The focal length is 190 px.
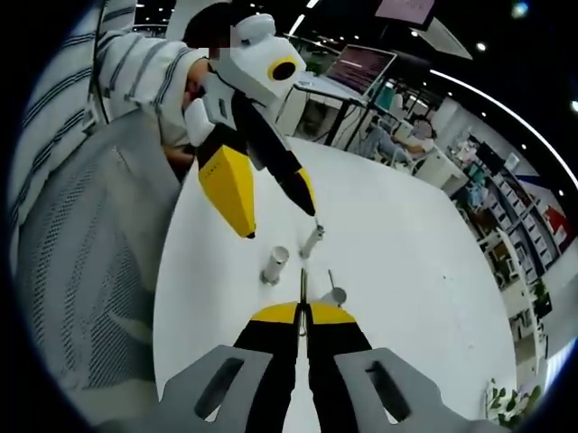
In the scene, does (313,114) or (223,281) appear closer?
(223,281)

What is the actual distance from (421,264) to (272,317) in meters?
0.42

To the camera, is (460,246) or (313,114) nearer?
(460,246)

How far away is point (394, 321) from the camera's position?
253 mm

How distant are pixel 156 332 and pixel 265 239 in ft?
0.67

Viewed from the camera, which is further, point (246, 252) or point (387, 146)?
point (387, 146)

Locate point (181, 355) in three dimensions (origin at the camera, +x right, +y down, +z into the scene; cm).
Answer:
(-12.8, 15.0, 13.8)

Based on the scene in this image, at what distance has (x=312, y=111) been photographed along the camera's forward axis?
86.62 inches

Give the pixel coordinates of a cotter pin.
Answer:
(302, 287)

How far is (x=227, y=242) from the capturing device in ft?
0.84

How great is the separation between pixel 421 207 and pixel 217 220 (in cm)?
63.1

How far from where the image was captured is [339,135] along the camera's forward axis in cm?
196.0

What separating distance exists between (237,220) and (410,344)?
1.082ft

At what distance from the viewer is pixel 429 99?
11.964 ft

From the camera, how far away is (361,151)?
204.6cm

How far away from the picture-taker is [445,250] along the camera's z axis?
45.6 centimetres

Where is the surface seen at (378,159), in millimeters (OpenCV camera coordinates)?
(935, -695, 2017)

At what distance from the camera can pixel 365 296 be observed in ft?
0.89
